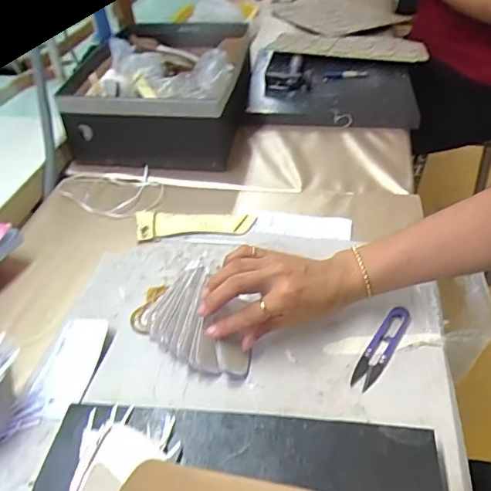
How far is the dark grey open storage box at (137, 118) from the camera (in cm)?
80.9
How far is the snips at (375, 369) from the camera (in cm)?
44.7
